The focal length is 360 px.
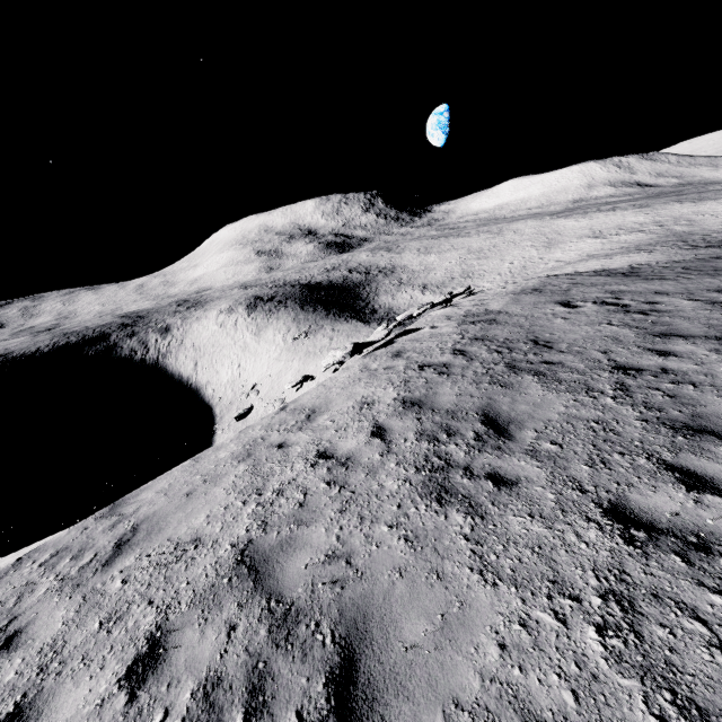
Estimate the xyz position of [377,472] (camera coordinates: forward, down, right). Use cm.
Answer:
(526, 162, 24)

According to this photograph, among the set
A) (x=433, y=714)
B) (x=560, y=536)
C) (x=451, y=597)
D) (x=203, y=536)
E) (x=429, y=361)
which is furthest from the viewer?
(x=429, y=361)

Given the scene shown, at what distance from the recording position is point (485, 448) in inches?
208

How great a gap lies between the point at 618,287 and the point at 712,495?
11.2 meters

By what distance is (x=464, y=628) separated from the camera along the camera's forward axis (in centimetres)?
299

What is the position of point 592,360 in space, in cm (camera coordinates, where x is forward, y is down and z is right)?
(741, -1, 476)

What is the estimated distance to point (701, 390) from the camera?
559cm

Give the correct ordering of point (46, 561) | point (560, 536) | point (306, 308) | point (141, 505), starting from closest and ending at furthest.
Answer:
1. point (560, 536)
2. point (46, 561)
3. point (141, 505)
4. point (306, 308)

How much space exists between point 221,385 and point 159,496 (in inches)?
2495

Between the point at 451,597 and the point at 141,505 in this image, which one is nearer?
the point at 451,597

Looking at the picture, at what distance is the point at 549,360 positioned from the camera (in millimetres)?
7836

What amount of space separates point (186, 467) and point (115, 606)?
3.42m

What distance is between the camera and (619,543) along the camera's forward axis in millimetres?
3443

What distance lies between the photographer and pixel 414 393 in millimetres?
7609

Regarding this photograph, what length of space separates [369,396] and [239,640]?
5429 mm

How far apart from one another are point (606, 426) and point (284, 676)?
499cm

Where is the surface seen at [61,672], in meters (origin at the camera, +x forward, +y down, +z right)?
(3.37, 2.91, -2.80)

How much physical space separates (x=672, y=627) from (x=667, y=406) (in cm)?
371

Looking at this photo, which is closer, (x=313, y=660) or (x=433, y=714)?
(x=433, y=714)

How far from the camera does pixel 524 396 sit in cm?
653

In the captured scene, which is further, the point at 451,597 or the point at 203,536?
the point at 203,536

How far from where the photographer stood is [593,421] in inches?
212

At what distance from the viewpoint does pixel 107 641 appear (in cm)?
358
